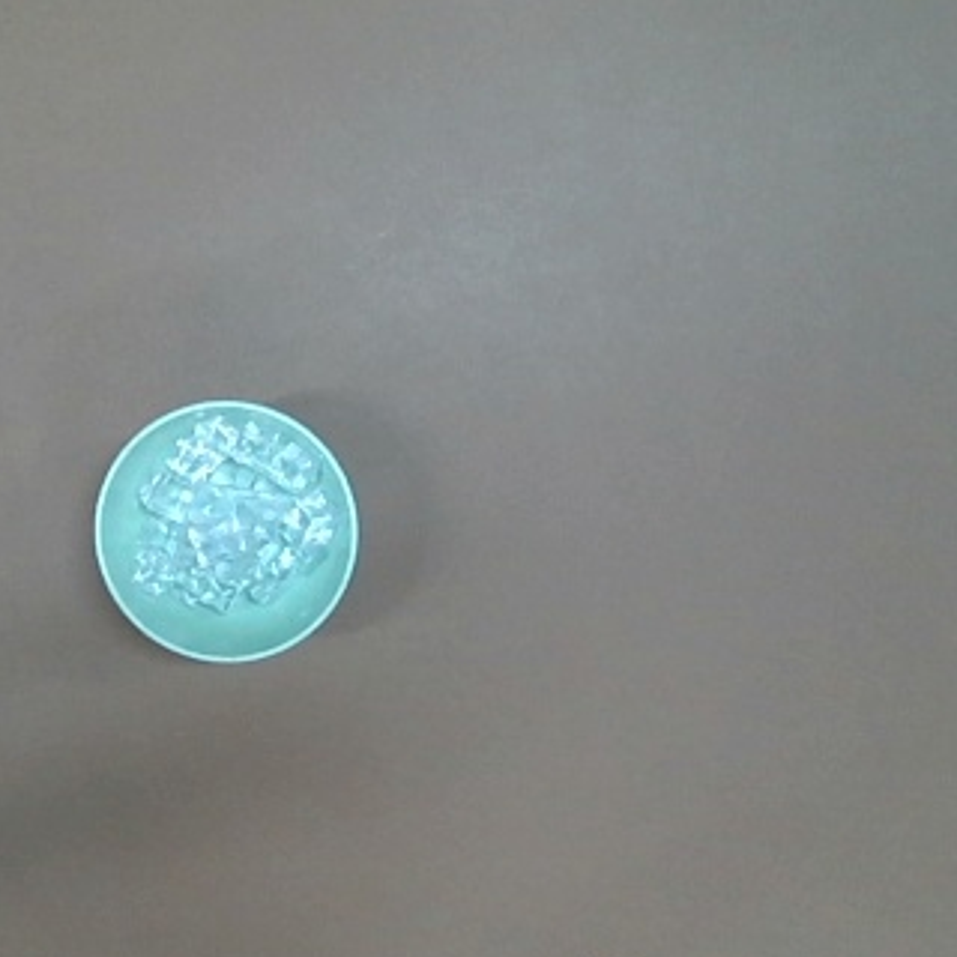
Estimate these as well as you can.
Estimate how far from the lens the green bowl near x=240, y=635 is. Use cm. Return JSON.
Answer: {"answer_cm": 61.3}
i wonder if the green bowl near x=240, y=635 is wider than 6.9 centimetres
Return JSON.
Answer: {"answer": true}
